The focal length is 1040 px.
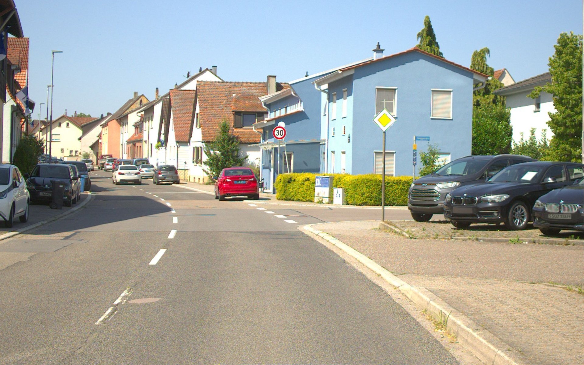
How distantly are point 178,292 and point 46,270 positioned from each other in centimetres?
349

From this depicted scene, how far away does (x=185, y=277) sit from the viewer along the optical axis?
45.7 ft

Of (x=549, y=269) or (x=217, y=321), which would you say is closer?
(x=217, y=321)

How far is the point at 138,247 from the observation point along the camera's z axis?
19.1 meters

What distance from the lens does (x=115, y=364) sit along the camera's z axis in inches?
315

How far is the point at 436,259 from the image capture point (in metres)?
16.1

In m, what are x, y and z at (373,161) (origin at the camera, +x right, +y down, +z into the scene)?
(3.66, -0.74, 45.47)

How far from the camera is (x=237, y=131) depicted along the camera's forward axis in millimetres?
75789

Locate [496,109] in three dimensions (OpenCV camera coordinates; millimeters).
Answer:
(10979, -3676, 55338)

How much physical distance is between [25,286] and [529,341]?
7038 millimetres

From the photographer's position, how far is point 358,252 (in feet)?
57.9

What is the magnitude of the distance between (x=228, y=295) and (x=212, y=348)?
334 cm

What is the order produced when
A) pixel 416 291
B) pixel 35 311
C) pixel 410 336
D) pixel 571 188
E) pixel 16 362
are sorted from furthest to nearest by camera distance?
pixel 571 188
pixel 416 291
pixel 35 311
pixel 410 336
pixel 16 362

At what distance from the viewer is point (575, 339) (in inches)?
329

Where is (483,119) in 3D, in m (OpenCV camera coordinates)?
(10.22, -3.11, 54.99)

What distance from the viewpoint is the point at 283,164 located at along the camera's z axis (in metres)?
55.3

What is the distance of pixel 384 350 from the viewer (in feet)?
28.3

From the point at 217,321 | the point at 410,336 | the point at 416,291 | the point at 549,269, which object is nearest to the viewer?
the point at 410,336

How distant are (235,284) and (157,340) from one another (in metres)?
4.10

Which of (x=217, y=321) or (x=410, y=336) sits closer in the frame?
(x=410, y=336)

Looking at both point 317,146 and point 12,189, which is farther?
point 317,146

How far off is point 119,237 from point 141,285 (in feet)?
28.6

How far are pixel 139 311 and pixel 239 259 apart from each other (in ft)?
18.7
